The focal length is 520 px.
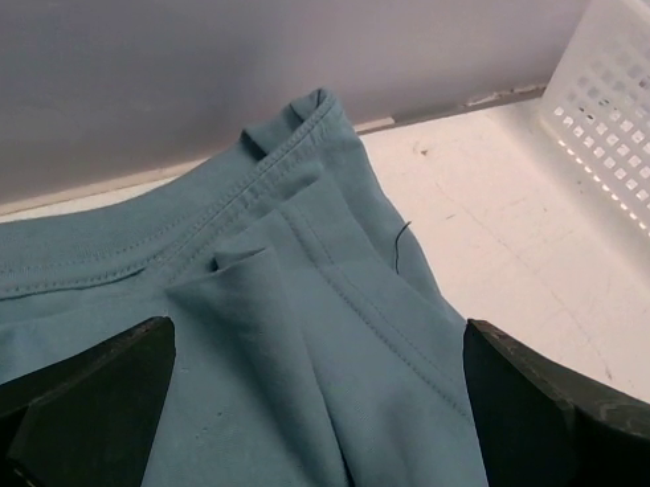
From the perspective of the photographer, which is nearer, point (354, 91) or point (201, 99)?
point (201, 99)

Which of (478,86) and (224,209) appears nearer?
(224,209)

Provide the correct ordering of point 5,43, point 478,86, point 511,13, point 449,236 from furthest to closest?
point 478,86 > point 511,13 > point 449,236 > point 5,43

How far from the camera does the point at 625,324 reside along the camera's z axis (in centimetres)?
28.7

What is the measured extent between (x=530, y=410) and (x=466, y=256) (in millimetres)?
173

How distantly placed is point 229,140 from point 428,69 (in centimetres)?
14.1

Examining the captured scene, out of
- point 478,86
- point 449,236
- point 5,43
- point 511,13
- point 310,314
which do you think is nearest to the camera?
point 5,43

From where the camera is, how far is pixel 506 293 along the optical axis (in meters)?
0.259

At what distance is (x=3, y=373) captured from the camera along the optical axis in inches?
5.64

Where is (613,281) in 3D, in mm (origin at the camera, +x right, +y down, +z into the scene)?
(175, 23, 309)

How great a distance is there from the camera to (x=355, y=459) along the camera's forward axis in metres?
0.166

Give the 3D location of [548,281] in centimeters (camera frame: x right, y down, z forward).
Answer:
(12.2, 2.1, 28.0)

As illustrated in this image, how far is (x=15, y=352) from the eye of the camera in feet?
0.486

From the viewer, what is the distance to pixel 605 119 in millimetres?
359

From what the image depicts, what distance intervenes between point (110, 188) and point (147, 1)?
7.2 cm

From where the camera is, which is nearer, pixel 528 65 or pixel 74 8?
pixel 74 8

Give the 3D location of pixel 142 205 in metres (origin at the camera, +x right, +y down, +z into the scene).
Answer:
(-0.069, -0.014, 0.198)

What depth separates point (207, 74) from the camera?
204 mm

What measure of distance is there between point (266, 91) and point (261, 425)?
0.145m

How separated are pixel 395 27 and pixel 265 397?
0.190 meters

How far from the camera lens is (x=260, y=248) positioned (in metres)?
0.205

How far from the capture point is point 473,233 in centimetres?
27.7

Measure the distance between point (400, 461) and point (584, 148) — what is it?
303mm
